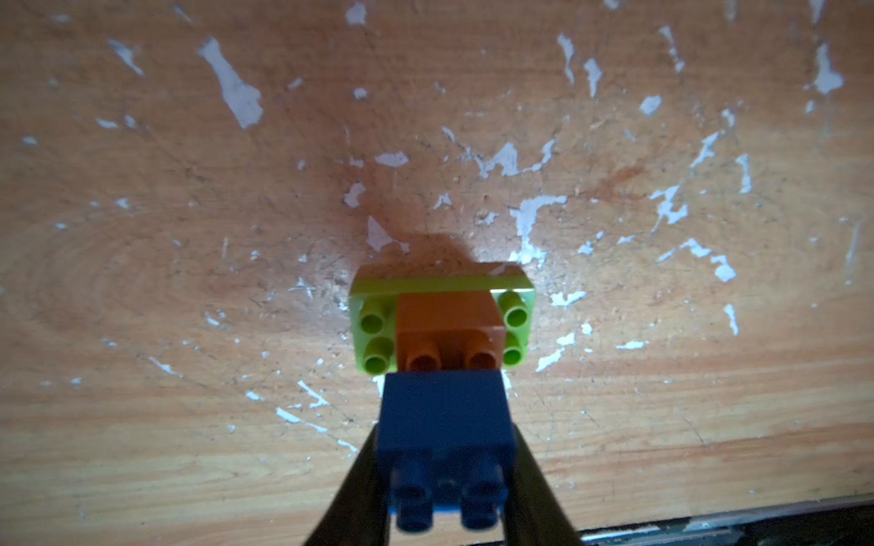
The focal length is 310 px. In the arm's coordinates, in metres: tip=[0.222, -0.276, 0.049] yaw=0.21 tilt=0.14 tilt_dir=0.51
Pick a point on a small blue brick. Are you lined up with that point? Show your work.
Small blue brick: pixel (444, 437)
Spot straight below the gripper: (430, 360)
Gap right in the image ≈ -0.002 m
Gap up in the image ≈ 0.026 m, ignoring height (the point only appears below the landing spot because of the viewpoint)
Image right, in the arm's axes = (cos(yaw), sin(yaw)) = (cos(0.21), sin(0.21)) = (0.978, 0.208)
Image up, in the arm's axes = (-sin(yaw), cos(yaw)) = (-0.208, 0.978)
Move = gap right × image right + gap up × image up = -0.002 × (0.978, 0.208) + 0.026 × (-0.208, 0.978) = (-0.007, 0.025) m
Target = tip + move = (0.222, -0.276) + (-0.007, 0.025) = (0.215, -0.251) m
Distance to move = √((-0.007)² + 0.025²) = 0.026 m
Lined up (within 0.02 m)? 0.026 ≥ 0.02, so no
